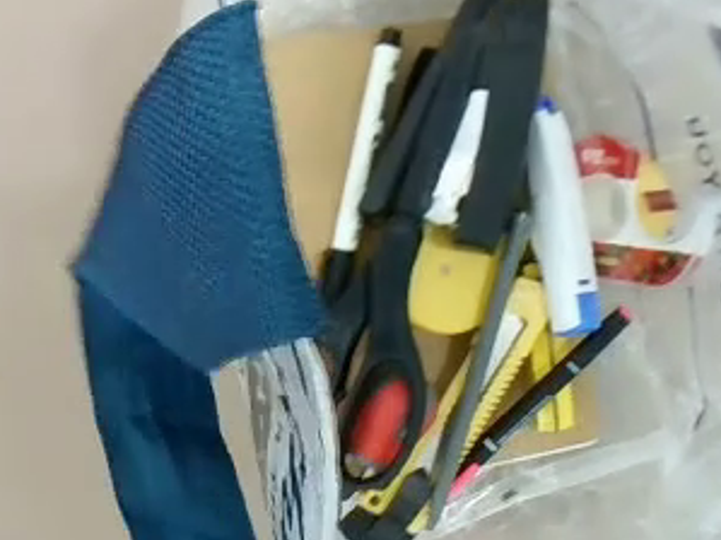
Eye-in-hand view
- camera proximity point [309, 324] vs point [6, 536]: point [309, 324]
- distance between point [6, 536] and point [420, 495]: 245 mm
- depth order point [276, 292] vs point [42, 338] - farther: point [42, 338]
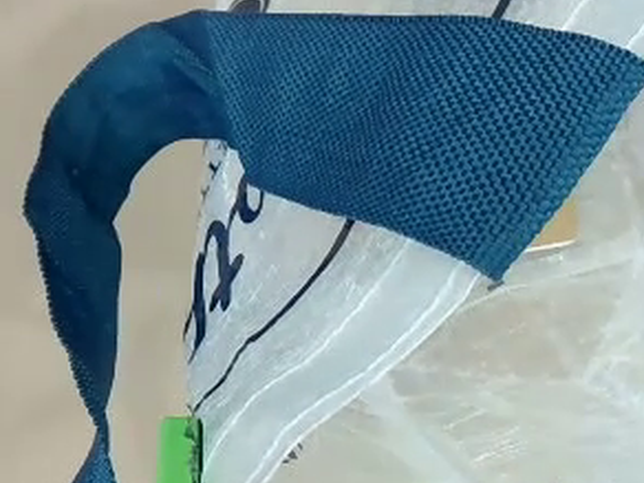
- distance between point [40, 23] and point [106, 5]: 31 mm
